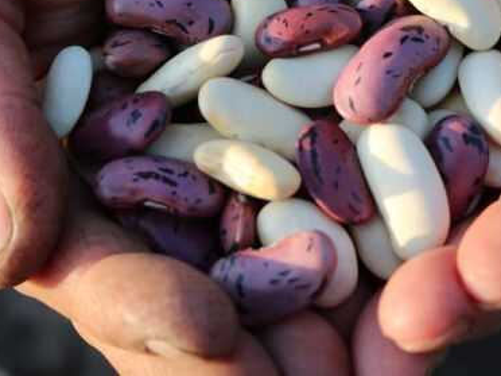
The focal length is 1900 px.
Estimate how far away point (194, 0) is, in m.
0.349
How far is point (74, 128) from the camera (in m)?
0.334
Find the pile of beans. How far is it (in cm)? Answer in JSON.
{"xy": [314, 84], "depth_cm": 33.7}
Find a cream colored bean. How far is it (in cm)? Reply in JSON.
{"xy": [404, 188], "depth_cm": 32.0}
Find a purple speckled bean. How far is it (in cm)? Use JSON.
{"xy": [159, 186], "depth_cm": 31.9}
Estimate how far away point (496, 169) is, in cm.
32.8
